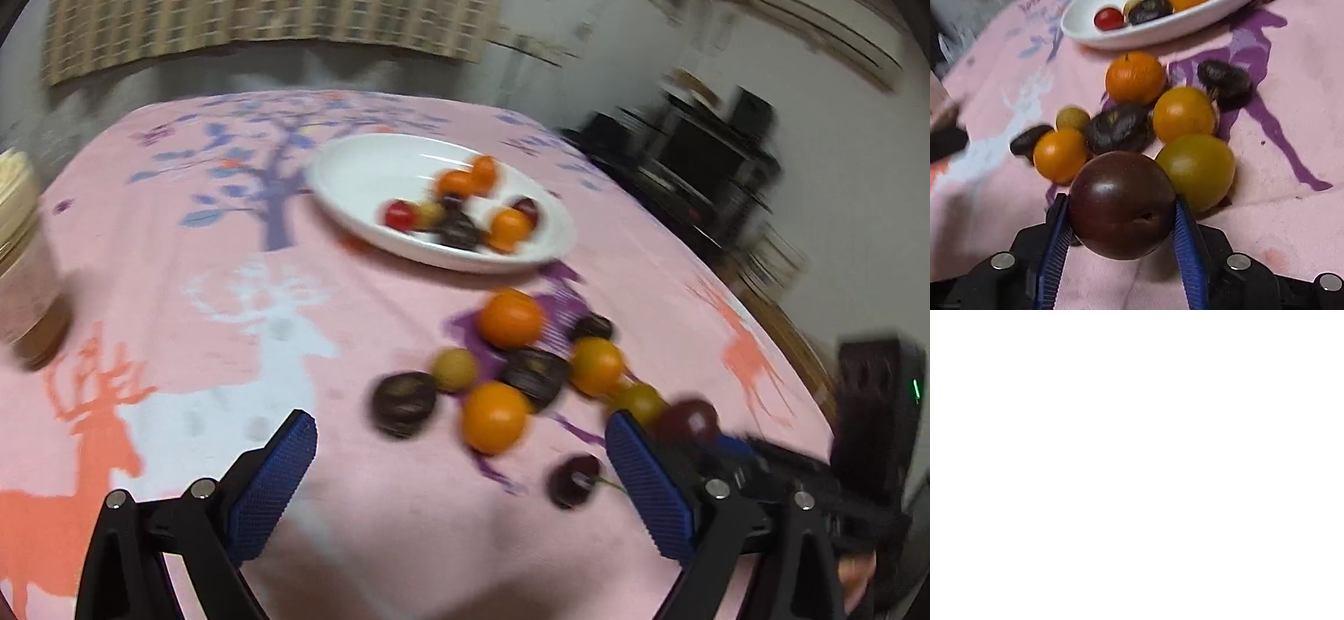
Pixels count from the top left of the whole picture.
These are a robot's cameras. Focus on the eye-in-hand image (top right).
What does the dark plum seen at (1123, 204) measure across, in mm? 39
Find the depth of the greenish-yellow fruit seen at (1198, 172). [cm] 13.3
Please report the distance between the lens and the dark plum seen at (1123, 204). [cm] 10.3
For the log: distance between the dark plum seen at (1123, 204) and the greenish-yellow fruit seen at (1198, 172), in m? 0.044
